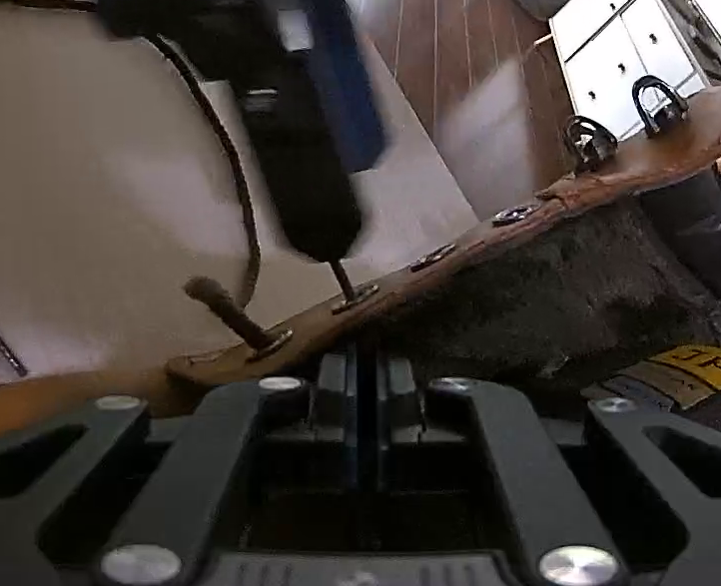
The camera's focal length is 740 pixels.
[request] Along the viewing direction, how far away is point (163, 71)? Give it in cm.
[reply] 31.8 cm.
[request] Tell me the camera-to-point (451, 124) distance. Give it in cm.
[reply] 214.9 cm.
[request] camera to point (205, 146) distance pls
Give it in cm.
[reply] 31.1 cm.
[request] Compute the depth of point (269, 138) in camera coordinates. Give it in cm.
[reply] 13.0 cm.
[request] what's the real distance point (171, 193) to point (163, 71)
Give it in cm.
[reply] 7.2 cm.
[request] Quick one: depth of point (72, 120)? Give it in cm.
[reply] 26.6 cm.
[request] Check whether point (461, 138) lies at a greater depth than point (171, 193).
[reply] Yes.
